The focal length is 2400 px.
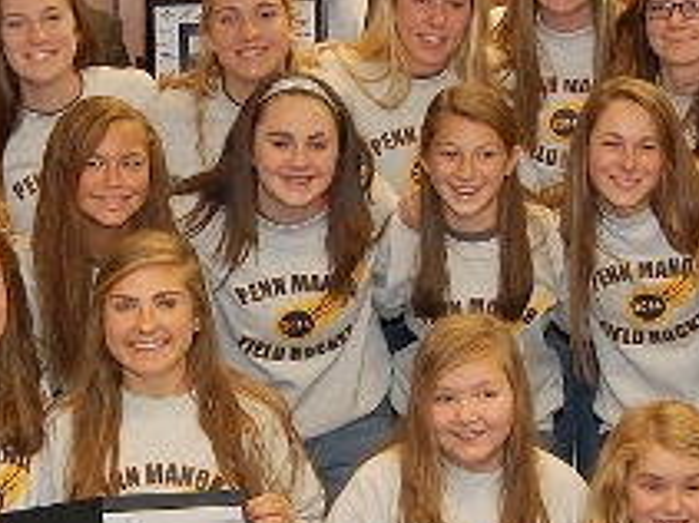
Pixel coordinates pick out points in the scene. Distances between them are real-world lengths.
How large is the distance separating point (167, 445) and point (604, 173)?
1205 mm

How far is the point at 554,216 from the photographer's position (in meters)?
5.52

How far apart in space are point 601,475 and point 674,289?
2.49 ft

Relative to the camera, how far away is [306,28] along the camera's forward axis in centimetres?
657

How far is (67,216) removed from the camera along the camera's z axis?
17.2 feet

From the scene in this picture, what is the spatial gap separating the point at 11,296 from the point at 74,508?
0.49 meters

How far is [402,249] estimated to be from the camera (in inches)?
215

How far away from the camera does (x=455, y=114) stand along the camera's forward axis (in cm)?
533

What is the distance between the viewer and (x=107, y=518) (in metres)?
4.56

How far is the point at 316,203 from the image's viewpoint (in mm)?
5422

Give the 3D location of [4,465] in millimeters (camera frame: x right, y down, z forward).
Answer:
(-691, 408, 4776)

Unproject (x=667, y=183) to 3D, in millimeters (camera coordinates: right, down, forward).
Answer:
(695, -169, 5335)

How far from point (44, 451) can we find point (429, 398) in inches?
30.7

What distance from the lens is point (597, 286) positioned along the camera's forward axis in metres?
5.39

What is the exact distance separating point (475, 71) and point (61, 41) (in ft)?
3.37

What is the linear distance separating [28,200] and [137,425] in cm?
103

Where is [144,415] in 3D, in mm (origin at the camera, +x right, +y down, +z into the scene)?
(-412, 309, 4798)

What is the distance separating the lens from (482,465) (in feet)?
15.7
